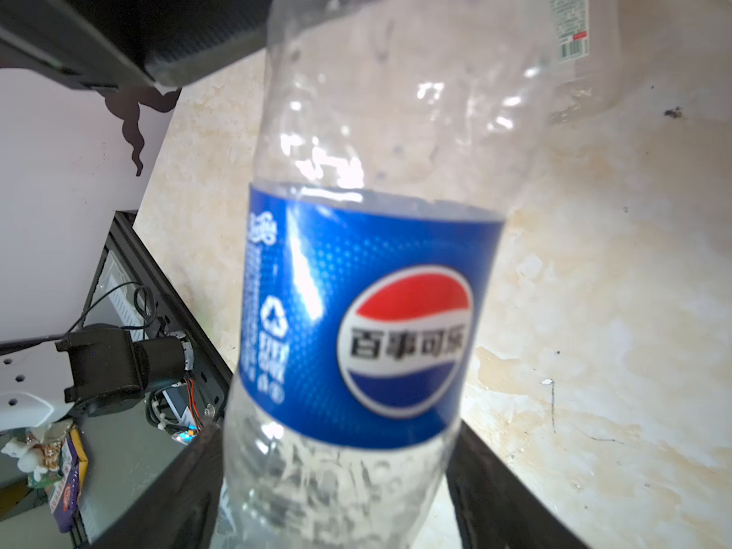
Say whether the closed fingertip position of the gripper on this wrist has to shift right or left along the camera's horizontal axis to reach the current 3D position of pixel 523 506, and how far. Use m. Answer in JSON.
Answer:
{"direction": "right", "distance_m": 0.043}

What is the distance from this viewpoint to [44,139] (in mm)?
395

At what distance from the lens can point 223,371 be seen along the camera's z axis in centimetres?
38.8

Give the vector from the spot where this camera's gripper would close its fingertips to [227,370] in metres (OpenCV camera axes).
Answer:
(-0.171, 0.071, 0.293)

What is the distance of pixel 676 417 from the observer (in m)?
0.213

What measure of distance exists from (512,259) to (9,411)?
0.422 meters

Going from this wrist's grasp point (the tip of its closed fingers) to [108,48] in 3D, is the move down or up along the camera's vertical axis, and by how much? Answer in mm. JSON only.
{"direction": "up", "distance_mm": 86}

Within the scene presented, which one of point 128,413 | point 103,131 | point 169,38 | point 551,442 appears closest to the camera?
point 169,38

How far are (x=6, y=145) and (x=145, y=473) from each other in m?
0.501

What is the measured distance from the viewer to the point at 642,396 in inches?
8.62

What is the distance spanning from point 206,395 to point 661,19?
527 mm

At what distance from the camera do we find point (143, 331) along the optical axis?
46.5 centimetres

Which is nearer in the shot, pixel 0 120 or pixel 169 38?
pixel 169 38

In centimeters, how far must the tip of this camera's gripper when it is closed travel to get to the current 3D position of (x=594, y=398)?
21.3

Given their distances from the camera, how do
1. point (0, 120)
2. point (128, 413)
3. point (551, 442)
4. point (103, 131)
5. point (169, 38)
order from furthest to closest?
point (128, 413)
point (103, 131)
point (0, 120)
point (551, 442)
point (169, 38)

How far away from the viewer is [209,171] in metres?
0.406

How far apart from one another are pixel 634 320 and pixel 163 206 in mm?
564

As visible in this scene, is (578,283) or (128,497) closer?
(578,283)

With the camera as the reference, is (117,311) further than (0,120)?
Yes

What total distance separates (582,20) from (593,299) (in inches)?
6.24

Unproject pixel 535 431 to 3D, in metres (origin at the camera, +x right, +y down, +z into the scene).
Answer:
(0.120, 0.105, 0.243)

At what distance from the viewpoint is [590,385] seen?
0.230m

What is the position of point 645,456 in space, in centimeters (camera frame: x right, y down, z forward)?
(17.2, 10.6, 21.9)

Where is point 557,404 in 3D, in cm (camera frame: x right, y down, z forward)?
(13.2, 8.5, 23.8)

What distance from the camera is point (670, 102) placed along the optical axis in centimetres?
21.1

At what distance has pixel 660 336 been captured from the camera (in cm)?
21.5

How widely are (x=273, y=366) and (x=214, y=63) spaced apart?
0.229 feet
